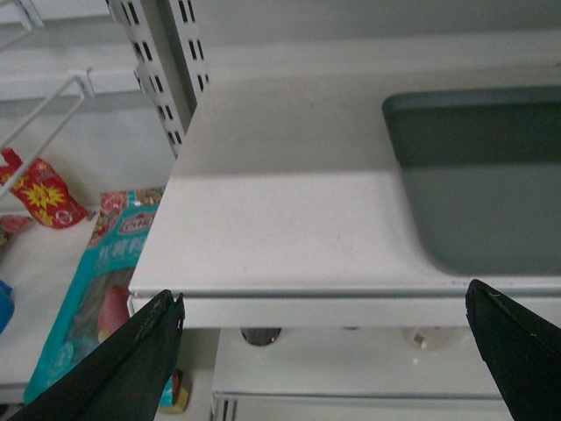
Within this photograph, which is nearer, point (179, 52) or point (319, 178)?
point (319, 178)

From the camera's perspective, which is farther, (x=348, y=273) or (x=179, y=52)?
(x=179, y=52)

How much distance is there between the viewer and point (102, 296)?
20.35 inches

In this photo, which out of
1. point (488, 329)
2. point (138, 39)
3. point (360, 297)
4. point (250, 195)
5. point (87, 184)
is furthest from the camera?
point (87, 184)

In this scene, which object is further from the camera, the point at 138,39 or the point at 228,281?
the point at 138,39

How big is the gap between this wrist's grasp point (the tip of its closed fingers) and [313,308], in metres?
0.18

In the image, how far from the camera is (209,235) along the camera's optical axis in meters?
0.32

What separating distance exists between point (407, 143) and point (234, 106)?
22.5cm

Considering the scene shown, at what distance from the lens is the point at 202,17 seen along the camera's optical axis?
0.45 m

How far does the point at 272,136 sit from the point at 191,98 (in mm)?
214

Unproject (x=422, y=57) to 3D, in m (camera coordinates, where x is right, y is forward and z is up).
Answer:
(0.183, 0.472, 0.214)

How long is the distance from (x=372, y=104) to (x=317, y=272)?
255 millimetres

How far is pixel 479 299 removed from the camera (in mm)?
93

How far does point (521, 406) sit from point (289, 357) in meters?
0.49

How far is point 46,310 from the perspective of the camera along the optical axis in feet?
1.81

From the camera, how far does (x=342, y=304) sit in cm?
26.8

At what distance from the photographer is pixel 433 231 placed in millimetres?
291

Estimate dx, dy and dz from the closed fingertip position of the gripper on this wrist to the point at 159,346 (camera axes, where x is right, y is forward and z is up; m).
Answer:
(-0.040, -0.014, -0.009)

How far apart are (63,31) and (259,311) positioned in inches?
17.64

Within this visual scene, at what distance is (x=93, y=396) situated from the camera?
63 millimetres

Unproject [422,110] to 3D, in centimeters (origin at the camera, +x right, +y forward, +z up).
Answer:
(16.0, 41.3, 12.4)

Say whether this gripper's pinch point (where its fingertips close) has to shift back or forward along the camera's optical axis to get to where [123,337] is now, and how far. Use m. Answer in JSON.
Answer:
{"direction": "back", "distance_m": 0.023}

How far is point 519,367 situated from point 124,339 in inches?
3.51

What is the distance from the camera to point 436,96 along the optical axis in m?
0.41

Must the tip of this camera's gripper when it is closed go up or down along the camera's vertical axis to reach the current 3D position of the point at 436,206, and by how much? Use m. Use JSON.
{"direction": "up", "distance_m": 0.031}

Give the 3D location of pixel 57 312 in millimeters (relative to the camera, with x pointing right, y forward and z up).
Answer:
(-359, 549, -152)

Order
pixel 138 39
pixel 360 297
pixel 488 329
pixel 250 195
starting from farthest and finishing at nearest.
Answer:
pixel 138 39 > pixel 250 195 > pixel 360 297 > pixel 488 329
